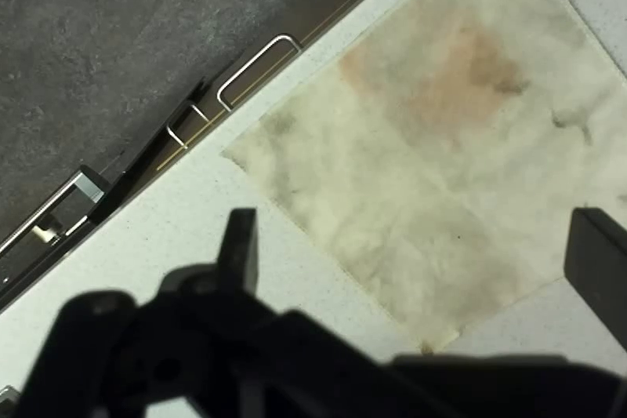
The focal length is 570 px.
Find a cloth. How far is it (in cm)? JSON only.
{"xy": [472, 127], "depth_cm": 47.7}
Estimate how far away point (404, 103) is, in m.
0.475
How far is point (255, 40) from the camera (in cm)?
139.2
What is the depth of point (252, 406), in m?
0.098
